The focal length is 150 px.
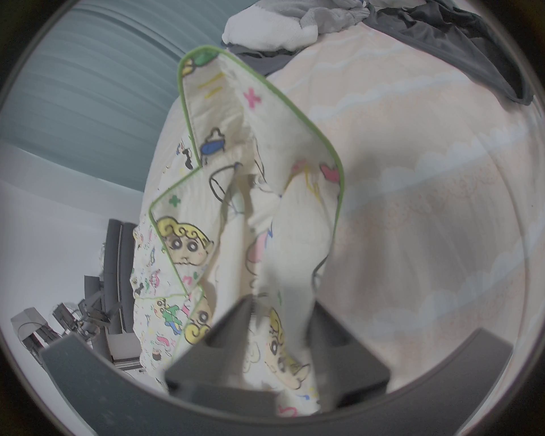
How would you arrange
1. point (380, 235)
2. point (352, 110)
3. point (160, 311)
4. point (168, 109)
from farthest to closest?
1. point (168, 109)
2. point (160, 311)
3. point (352, 110)
4. point (380, 235)

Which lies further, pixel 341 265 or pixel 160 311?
pixel 160 311

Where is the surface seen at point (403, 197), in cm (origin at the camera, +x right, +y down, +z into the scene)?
(7.4, -1.1, 6.5)

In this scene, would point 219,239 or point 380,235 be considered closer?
point 380,235

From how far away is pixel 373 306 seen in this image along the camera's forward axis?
0.205 ft

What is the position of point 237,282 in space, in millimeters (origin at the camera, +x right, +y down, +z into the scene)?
(-26, 48, 102)

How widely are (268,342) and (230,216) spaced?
0.328 ft

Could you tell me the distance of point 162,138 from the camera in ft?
1.70

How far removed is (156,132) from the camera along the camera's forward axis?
41.54 inches

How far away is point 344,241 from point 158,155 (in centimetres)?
66.4

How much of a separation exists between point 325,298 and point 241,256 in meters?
0.06

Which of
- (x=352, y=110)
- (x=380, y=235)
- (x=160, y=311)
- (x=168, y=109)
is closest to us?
(x=380, y=235)

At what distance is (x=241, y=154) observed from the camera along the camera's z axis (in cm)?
10.4

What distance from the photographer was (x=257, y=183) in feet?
0.36

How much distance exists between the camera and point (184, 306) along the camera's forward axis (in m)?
0.14

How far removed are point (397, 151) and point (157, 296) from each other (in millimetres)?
331

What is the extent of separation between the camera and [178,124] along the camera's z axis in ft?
1.27

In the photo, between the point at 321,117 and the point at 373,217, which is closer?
the point at 373,217

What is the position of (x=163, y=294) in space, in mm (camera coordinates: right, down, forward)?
(-160, 112, 171)

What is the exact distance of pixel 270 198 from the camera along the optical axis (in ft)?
0.33

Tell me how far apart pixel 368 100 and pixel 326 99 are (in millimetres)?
36

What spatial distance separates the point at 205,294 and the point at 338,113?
193 millimetres

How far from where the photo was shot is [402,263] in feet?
0.20
